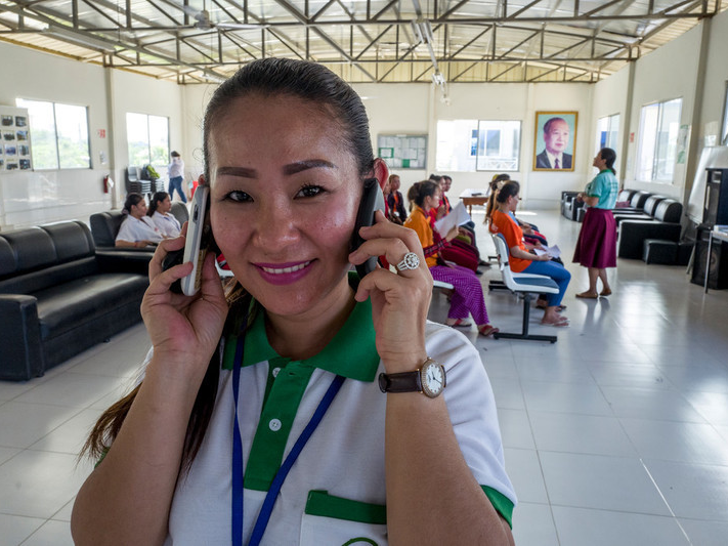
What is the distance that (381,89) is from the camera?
56.6ft

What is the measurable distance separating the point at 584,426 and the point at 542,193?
14805 millimetres

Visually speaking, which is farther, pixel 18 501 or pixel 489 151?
pixel 489 151

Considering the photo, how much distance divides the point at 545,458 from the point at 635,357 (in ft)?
6.57

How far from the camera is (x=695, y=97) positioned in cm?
918

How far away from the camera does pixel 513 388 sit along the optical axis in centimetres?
384

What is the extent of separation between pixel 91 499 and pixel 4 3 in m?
11.4

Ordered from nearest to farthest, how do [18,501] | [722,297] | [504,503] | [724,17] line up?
[504,503]
[18,501]
[722,297]
[724,17]

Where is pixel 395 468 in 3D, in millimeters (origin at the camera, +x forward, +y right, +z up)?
(846, 47, -291)

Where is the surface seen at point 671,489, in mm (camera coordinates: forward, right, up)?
(2652, 1422, -1000)

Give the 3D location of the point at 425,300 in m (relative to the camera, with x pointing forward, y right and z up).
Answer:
(0.94, 0.10, -0.05)

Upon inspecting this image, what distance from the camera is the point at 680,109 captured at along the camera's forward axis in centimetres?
998

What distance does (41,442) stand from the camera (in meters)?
2.98

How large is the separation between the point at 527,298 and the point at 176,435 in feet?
13.9

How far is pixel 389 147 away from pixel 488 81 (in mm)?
3486

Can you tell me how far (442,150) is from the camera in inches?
691

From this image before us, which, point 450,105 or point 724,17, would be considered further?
point 450,105

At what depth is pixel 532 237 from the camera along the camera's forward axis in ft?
22.2

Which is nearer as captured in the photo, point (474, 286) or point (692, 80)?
point (474, 286)

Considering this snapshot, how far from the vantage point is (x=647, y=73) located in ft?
39.4

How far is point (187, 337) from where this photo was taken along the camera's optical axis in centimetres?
102

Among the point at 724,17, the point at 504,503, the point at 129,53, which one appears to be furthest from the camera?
the point at 129,53

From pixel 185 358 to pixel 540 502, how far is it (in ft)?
6.81
